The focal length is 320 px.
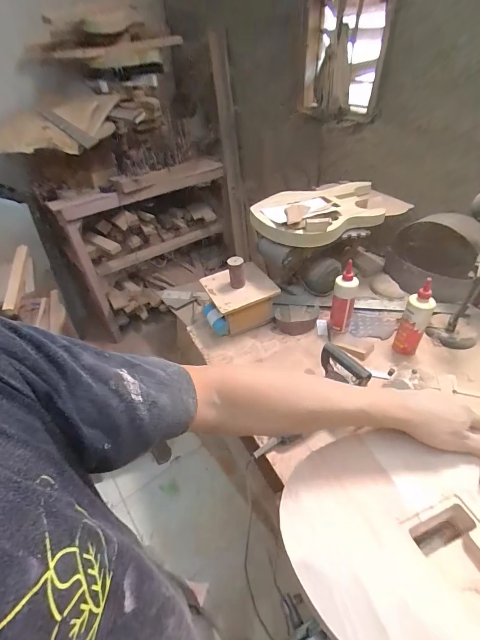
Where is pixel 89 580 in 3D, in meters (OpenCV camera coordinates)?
(-0.095, 0.164, 0.203)

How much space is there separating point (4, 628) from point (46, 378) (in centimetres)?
13.0

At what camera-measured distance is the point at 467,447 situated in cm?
39.0

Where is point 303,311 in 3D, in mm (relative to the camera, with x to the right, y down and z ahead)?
(216, -30, 1102)

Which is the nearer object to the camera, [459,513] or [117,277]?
[459,513]

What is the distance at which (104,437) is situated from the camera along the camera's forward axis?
25.4 cm

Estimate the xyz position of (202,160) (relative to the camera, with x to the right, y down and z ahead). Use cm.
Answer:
(-18.5, -79.8, 160.7)

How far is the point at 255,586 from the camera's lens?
117.1cm

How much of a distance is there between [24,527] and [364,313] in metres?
1.066

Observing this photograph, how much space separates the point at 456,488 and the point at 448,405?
0.094 m

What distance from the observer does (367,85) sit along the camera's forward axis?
48.32 inches

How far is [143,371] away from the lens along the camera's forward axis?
28.9 centimetres

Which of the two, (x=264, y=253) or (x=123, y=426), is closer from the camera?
(x=123, y=426)

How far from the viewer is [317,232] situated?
0.890 metres

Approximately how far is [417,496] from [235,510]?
1.162m

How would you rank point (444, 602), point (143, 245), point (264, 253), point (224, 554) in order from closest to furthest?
point (444, 602), point (264, 253), point (224, 554), point (143, 245)

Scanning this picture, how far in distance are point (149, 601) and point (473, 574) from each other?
31.9 centimetres

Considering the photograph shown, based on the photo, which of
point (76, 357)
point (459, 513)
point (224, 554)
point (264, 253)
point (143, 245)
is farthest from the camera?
point (143, 245)

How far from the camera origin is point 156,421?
28.3 cm

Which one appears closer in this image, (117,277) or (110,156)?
(110,156)

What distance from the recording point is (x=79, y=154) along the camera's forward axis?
1.313m

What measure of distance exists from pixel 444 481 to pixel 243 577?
3.794 feet

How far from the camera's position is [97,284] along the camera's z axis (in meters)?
1.729
